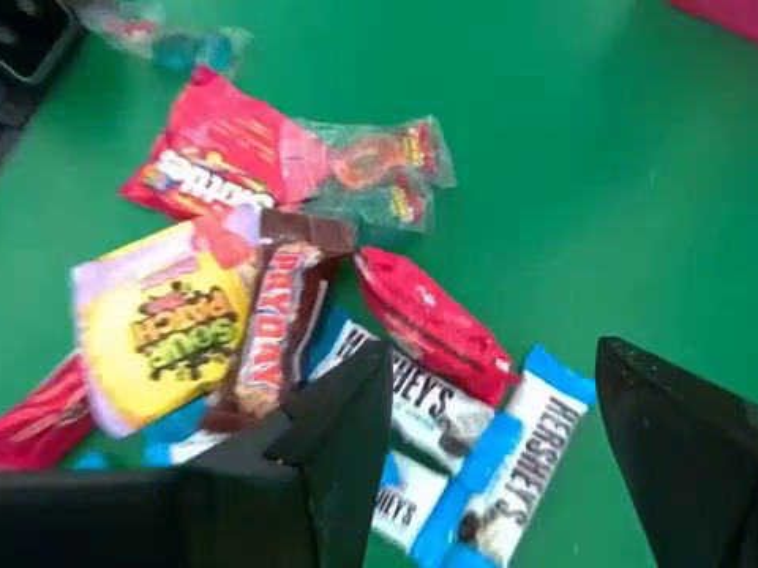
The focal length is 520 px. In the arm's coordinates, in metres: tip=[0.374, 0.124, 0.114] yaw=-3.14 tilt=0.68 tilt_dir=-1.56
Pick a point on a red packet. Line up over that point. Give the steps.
Red packet: at (202, 163)
Where the gripper would land: (469, 411)
Gap right in the picture ≈ -0.121 m
Gap up in the picture ≈ 0.108 m
Picture right, in the arm's axes = (cos(yaw), sin(yaw)) = (cos(-3.14), sin(-3.14)) = (-1.000, -0.002)
Picture up, in the arm's axes = (-sin(yaw), cos(yaw)) = (0.002, -1.000)
Move = gap right * picture right + gap up * picture up = -0.121 * (-1.000, -0.002) + 0.108 * (0.002, -1.000) = (0.121, -0.108) m
New position = tip + move = (0.374, 0.124) + (0.121, -0.108) = (0.495, 0.016) m
Length of the move = sqrt(0.121^2 + (-0.108)^2) = 0.162 m
Lined up already (within 0.02 m)? 0.162 >= 0.02, so no
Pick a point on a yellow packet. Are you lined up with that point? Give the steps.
Yellow packet: at (153, 322)
Where the gripper would land: (469, 411)
Gap right in the picture ≈ -0.127 m
Gap up in the picture ≈ 0.033 m
Picture right, in the arm's axes = (cos(yaw), sin(yaw)) = (cos(-3.14), sin(-3.14)) = (-1.000, -0.002)
Picture up, in the arm's axes = (-sin(yaw), cos(yaw)) = (0.002, -1.000)
Move = gap right * picture right + gap up * picture up = -0.127 * (-1.000, -0.002) + 0.033 * (0.002, -1.000) = (0.127, -0.033) m
New position = tip + move = (0.374, 0.124) + (0.127, -0.033) = (0.501, 0.091) m
Length of the move = sqrt(0.127^2 + (-0.033)^2) = 0.131 m
Lined up (within 0.02 m)? 0.131 >= 0.02, so no
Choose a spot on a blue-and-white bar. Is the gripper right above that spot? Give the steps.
Blue-and-white bar: at (518, 450)
Where the gripper would land: (469, 411)
Gap right in the picture ≈ 0.019 m
Gap up in the picture ≈ -0.015 m
Picture right, in the arm's axes = (cos(yaw), sin(yaw)) = (cos(-3.14), sin(-3.14)) = (-1.000, -0.002)
Picture up, in the arm's axes = (-sin(yaw), cos(yaw)) = (0.002, -1.000)
Move = gap right * picture right + gap up * picture up = 0.019 * (-1.000, -0.002) + (-0.015) * (0.002, -1.000) = (-0.019, 0.015) m
New position = tip + move = (0.374, 0.124) + (-0.019, 0.015) = (0.355, 0.139) m
Length of the move = sqrt((-0.019)^2 + 0.015^2) = 0.024 m
Lined up (within 0.02 m)? 0.024 >= 0.02, so no
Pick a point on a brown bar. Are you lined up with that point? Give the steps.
Brown bar: at (273, 322)
Where the gripper would land: (469, 411)
Gap right in the picture ≈ -0.076 m
Gap up in the picture ≈ 0.031 m
Picture right, in the arm's axes = (cos(yaw), sin(yaw)) = (cos(-3.14), sin(-3.14)) = (-1.000, -0.002)
Picture up, in the arm's axes = (-sin(yaw), cos(yaw)) = (0.002, -1.000)
Move = gap right * picture right + gap up * picture up = -0.076 * (-1.000, -0.002) + 0.031 * (0.002, -1.000) = (0.076, -0.031) m
New position = tip + move = (0.374, 0.124) + (0.076, -0.031) = (0.450, 0.093) m
Length of the move = sqrt(0.076^2 + (-0.031)^2) = 0.082 m
Lined up (within 0.02 m)? 0.082 >= 0.02, so no
